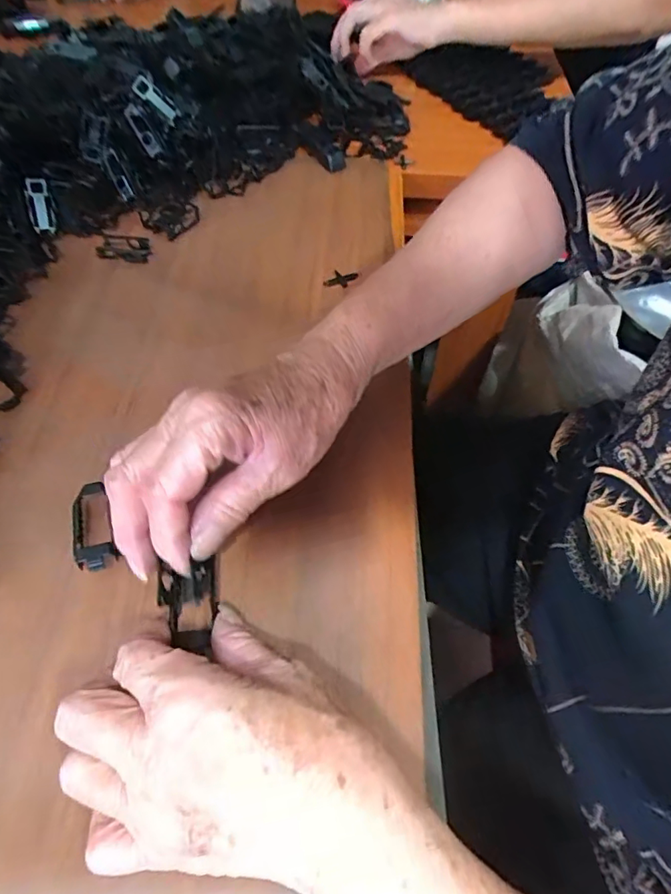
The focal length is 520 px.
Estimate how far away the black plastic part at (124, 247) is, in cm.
41.2
